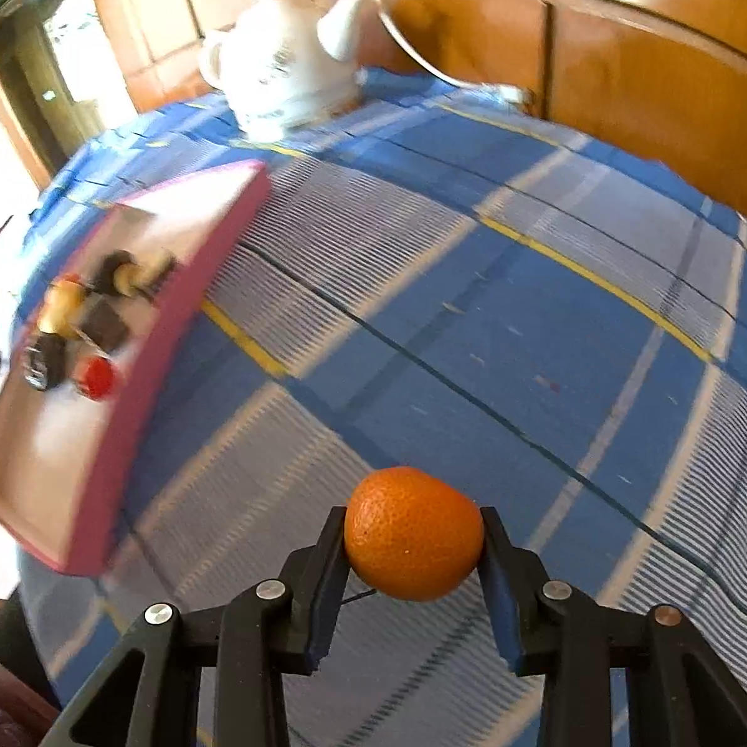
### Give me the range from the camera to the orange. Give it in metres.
approx. 0.093 m

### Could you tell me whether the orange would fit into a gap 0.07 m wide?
yes

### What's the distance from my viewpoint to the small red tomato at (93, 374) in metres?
approx. 0.163 m

